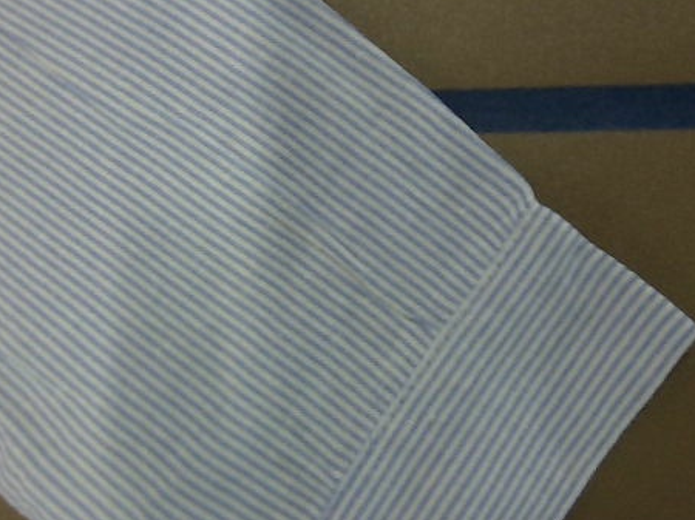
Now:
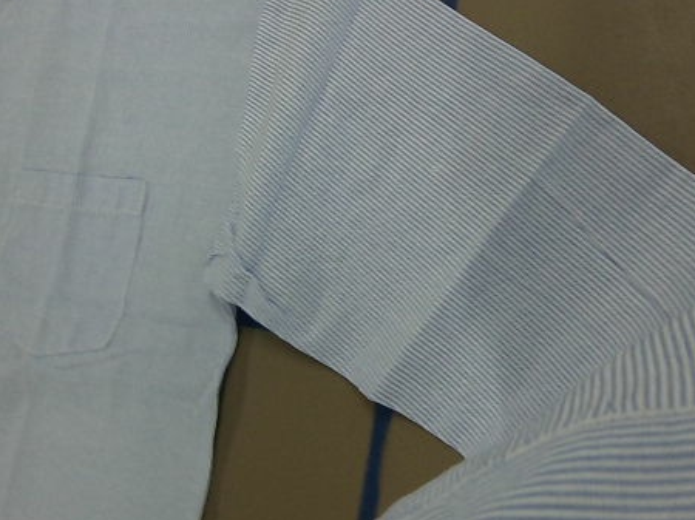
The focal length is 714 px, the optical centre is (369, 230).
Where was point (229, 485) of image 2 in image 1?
out of view
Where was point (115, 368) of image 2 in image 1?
out of view
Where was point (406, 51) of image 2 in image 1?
out of view
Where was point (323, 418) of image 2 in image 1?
out of view
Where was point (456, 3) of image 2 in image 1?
out of view
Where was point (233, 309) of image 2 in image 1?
out of view
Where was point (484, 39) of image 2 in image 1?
out of view
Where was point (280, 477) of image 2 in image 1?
out of view
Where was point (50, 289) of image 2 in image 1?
out of view
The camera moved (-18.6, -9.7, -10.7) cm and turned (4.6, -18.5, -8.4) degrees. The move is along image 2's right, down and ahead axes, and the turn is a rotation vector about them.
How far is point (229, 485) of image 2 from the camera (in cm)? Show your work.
Same point in image 1: out of view, so can't triangulate
Depth ≈ 39.1 cm
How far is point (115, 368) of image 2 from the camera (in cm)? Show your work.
Same point in image 1: out of view, so can't triangulate
Depth ≈ 42.6 cm
